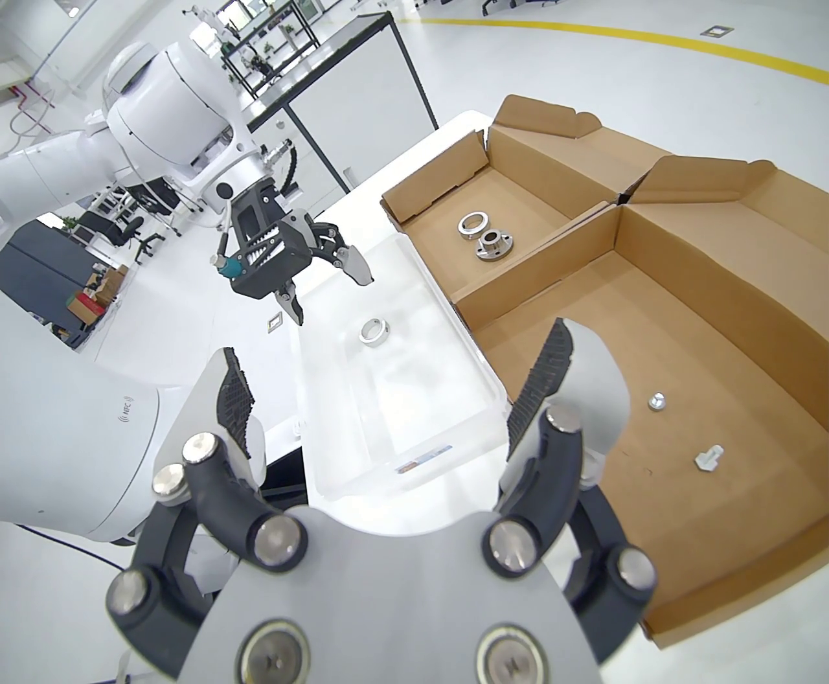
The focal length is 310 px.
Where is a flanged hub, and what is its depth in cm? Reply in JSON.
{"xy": [494, 245], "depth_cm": 44.8}
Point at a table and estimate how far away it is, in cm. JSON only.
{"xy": [352, 211], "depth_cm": 74.6}
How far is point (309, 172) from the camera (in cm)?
100.9
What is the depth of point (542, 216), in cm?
45.5
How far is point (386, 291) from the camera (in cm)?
51.4
